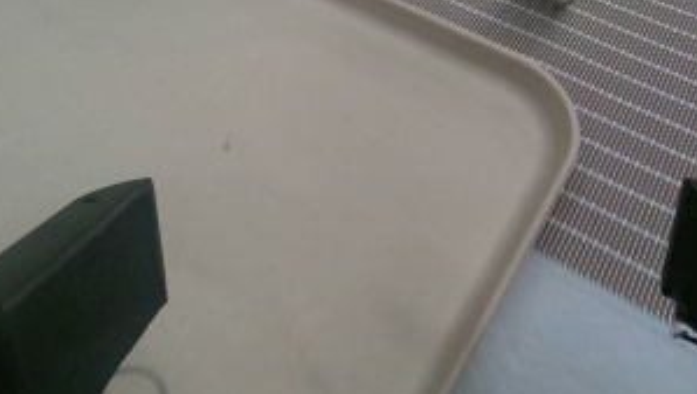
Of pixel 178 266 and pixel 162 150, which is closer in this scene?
pixel 178 266

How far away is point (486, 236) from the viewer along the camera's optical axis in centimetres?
16.7

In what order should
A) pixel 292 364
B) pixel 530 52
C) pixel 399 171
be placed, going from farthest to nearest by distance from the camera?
pixel 530 52, pixel 399 171, pixel 292 364

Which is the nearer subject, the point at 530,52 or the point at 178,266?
the point at 178,266

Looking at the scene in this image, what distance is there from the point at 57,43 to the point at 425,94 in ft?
0.517

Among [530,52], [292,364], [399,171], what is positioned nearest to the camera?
[292,364]

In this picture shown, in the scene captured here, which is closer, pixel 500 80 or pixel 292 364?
pixel 292 364

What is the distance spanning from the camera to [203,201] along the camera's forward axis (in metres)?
0.177

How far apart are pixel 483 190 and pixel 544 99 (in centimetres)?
4.4

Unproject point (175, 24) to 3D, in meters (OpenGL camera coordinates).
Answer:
(-0.074, 0.075, -0.216)

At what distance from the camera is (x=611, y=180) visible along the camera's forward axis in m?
0.178

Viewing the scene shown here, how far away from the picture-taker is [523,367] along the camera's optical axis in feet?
0.495

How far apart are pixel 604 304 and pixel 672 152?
68mm

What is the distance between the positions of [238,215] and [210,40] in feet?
0.273

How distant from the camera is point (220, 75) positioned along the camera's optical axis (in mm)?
202

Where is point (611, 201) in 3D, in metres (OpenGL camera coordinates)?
(0.092, -0.002, -0.174)

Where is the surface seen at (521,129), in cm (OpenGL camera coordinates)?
(6.4, 2.5, -18.5)

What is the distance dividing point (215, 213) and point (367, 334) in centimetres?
6.5

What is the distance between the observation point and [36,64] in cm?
20.9

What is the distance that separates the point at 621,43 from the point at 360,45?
0.111 metres

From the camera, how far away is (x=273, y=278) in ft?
0.538

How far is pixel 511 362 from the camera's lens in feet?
0.498

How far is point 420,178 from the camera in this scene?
178mm
